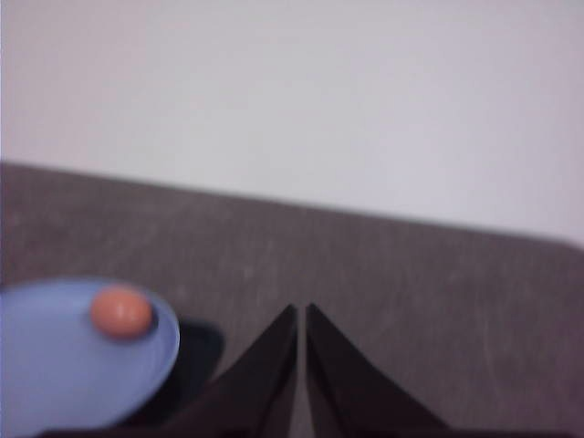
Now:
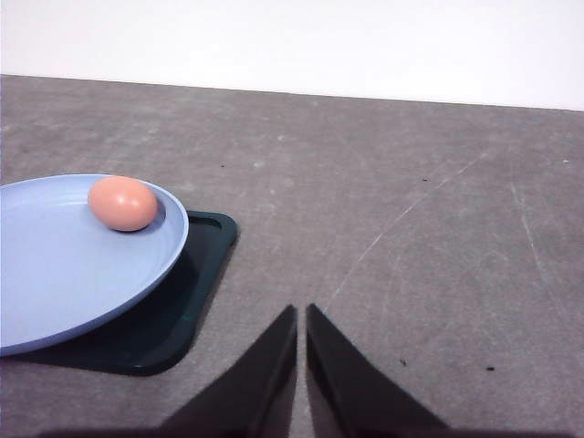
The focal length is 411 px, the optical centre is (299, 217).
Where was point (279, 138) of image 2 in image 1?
[269, 246]
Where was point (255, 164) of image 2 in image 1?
[245, 273]
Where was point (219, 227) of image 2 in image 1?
[206, 341]
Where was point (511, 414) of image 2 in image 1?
out of view
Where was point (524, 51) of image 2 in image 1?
[489, 182]
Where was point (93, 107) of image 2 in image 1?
[99, 203]
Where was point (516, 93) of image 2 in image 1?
[484, 216]
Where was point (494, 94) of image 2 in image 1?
[464, 215]
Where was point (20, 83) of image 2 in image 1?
[32, 173]
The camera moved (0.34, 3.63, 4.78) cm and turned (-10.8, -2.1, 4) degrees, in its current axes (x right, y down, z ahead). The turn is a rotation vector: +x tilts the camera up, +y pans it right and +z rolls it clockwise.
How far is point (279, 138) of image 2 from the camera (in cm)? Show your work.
Match in image 1: (269, 246)
Lens distortion: small
Corrected for the turn = (269, 246) rotated by (10.8, 2.1, -4) degrees = (283, 170)
Parallax in y = 170 - 138 = 32 px
Pixels from centre = 170 - 217 = -47 px
Depth = (focal length · move down - pixels from centre · move ahead) / parallax = (411 · 3.63 - (-47) · 4.78) / 32 = (1491.93 - (-224.66)) / 32 = 1716.59 / 32 = 53.6 cm
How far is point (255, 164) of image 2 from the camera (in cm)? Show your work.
Match in image 1: (245, 273)
Lens distortion: small
Corrected for the turn = (245, 273) rotated by (10.8, 2.1, -4) degrees = (262, 198)
Parallax in y = 198 - 164 = 34 px
Pixels from centre = 198 - 217 = -19 px
Depth = (focal length · move down - pixels from centre · move ahead) / parallax = (411 · 3.63 - (-19) · 4.78) / 34 = (1491.93 - (-90.82)) / 34 = 1582.75 / 34 = 46.6 cm
